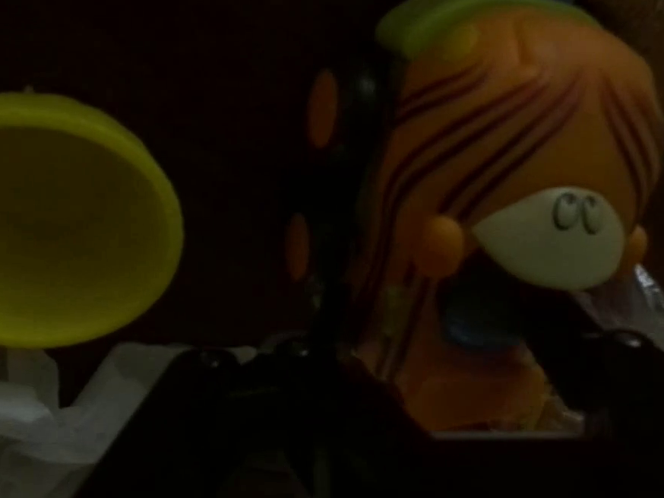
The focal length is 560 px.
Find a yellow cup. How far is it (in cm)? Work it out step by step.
Location: (24, 213)
Opposite edges: (23, 93), (23, 346)
Span in pixels = 346 - 93 = 253 px
Physical span ≈ 5.9 cm
Distance from the camera = focal length × physical span / span in pixels = 560 × 5.9 / 253 = 13.1 cm
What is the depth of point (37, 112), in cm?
10.9
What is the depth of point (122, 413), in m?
0.176
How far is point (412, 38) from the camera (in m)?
0.133
